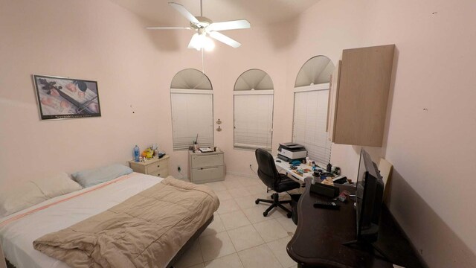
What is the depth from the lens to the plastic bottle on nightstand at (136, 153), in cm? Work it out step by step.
Edge pixels: (136, 144), (136, 162)
Real size across the view ≈ 32.0 cm
Apparent size = 162 − 144 = 18 px
Focal length ≈ 180 px
Depth = focal length × real size ÷ apparent size = 180 × 32.0 ÷ 18 = 320.0 cm
